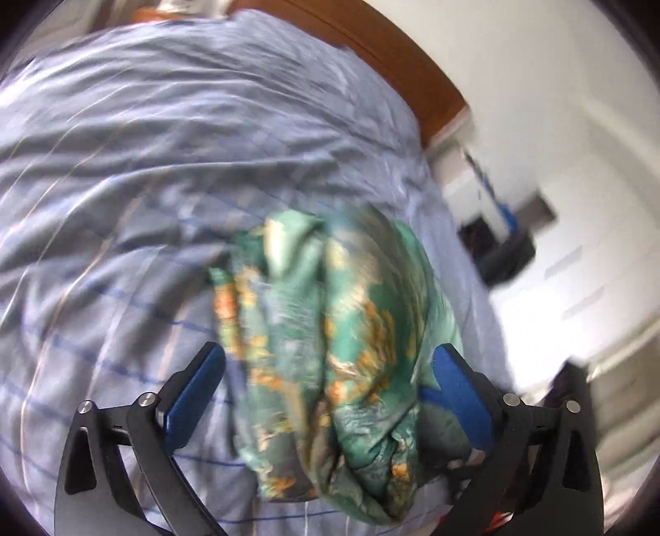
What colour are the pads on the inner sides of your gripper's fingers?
The pads are blue.

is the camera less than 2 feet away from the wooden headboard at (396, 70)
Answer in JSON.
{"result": false}

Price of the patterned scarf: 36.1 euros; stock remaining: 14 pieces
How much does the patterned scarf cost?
The patterned scarf costs 36.1 euros.

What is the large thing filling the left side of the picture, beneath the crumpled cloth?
It is a bed covered with a checked bedspread.

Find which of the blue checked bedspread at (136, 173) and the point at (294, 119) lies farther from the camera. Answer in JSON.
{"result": "point at (294, 119)"}

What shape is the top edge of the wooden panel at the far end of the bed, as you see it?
A curved arc

